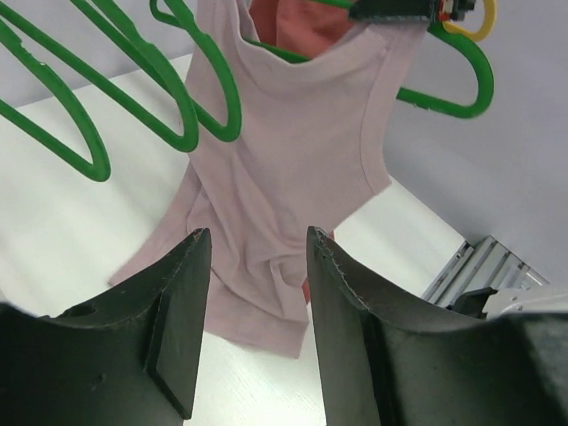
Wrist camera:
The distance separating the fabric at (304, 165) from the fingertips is 32 centimeters.
